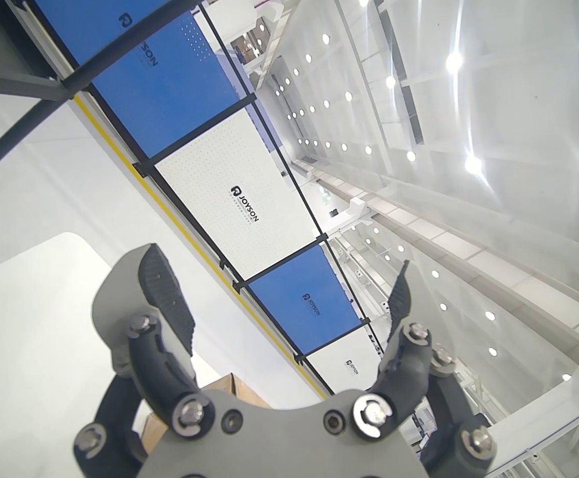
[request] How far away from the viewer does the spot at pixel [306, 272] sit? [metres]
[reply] 2.824 metres
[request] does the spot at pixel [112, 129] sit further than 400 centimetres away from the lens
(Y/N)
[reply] N
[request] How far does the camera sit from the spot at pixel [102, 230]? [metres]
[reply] 1.344 metres
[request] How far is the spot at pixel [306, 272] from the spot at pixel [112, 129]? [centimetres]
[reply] 232.2 centimetres
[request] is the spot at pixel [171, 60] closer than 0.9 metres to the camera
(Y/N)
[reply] N
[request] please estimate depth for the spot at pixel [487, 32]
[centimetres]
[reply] 562.5 centimetres
